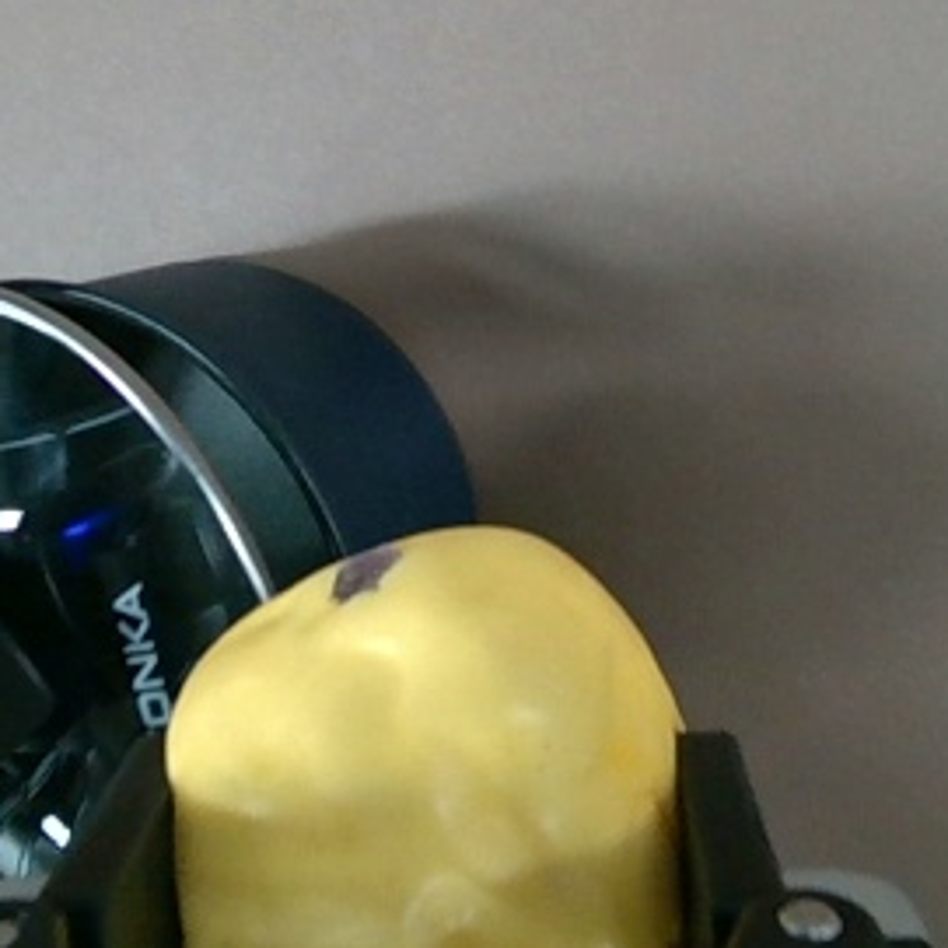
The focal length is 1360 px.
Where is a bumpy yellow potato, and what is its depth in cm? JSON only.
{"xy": [421, 753], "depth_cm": 12.9}
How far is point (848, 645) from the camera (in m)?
0.34
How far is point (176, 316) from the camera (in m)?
0.32
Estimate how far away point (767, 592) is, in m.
0.35
